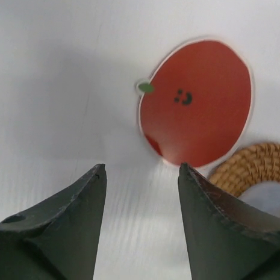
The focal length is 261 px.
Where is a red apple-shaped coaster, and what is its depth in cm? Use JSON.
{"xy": [195, 102], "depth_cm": 16.6}
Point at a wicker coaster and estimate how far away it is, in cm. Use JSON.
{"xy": [264, 165], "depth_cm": 18.5}
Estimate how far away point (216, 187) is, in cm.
10.6
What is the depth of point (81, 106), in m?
0.149
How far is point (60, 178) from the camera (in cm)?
15.3
